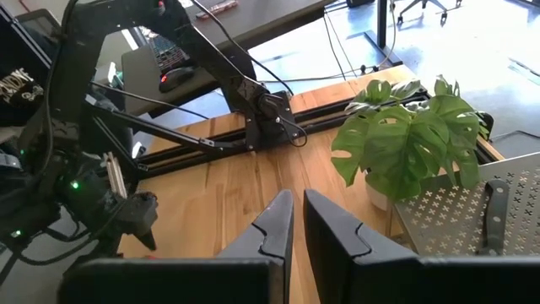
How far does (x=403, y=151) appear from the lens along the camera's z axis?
0.313 meters

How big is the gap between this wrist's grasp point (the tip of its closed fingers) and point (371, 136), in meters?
0.251

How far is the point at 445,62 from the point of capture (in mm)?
2174

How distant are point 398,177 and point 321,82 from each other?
2.142m

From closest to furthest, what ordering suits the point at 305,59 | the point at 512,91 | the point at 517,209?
the point at 517,209
the point at 512,91
the point at 305,59

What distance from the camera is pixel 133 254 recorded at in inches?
21.08

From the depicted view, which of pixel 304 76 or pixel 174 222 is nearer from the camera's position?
pixel 174 222

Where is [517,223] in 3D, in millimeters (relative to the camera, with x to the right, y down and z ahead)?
(249, 73, 277)

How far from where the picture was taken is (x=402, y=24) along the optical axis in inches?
110.23

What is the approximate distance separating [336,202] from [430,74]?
205.1 centimetres

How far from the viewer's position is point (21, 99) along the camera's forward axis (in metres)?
1.225

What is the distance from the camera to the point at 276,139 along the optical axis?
655 mm

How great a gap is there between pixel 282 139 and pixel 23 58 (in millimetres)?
505

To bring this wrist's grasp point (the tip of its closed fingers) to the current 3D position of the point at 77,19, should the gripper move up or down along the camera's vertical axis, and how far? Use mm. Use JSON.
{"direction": "up", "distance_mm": 187}

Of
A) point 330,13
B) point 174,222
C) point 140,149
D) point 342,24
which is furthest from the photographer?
point 330,13

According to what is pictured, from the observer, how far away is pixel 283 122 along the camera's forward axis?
65.4 centimetres

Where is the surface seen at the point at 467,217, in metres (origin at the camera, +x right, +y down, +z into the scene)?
(0.213, 0.073, 0.299)

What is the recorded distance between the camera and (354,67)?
2378mm

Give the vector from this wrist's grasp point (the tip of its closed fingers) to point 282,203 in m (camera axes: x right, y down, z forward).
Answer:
(-0.008, -0.002, -0.021)

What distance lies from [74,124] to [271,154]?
38.2 centimetres

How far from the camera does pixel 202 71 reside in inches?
38.11

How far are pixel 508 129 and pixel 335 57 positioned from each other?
1.501m

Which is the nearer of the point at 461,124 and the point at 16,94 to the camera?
the point at 461,124

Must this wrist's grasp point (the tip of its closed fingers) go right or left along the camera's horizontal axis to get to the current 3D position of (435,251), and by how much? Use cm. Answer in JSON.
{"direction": "right", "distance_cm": 15.6}

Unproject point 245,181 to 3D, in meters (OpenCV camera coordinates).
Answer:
(-0.066, 0.066, 0.602)

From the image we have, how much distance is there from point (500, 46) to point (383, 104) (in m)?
2.549

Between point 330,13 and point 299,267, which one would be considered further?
point 330,13
